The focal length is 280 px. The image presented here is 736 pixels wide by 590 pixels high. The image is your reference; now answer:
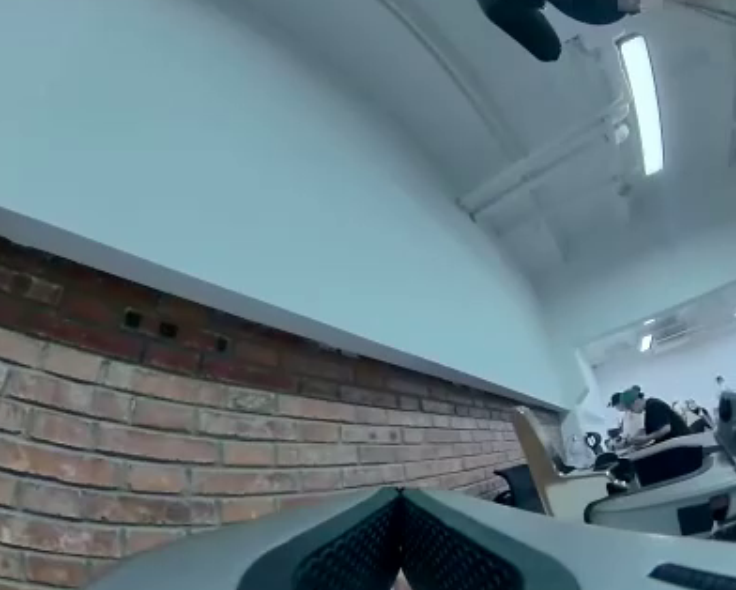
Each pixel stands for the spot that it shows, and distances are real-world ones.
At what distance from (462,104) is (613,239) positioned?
2474 mm

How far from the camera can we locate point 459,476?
37.13 inches

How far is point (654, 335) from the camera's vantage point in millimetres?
3833

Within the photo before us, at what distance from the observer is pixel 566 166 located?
5.681 ft

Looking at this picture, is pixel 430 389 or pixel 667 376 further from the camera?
pixel 667 376

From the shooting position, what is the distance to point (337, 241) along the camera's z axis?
85.5 cm

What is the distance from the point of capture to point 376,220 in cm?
108.1

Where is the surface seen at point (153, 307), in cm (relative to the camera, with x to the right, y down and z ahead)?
(-46.1, 1.0, 55.0)

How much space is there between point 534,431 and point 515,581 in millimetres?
178

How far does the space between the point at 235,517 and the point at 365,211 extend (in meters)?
1.00

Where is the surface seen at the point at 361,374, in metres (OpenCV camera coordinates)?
(-0.024, 0.247, 0.860)

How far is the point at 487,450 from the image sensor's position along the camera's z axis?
1167 mm

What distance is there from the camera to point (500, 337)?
1.52m

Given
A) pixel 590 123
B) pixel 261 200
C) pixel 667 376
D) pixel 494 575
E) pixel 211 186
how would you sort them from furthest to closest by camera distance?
pixel 667 376
pixel 590 123
pixel 261 200
pixel 211 186
pixel 494 575

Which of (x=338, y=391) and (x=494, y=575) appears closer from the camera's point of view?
(x=494, y=575)

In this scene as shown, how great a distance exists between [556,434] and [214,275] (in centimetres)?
291.1

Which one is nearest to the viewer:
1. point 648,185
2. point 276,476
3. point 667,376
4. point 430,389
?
point 276,476

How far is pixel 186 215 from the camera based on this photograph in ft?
1.82

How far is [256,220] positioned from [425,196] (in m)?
1.17

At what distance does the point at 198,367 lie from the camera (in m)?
0.56

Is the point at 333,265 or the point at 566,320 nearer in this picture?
the point at 333,265

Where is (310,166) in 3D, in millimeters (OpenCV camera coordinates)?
(-195, -432, 943)

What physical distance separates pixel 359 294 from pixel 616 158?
8.784ft
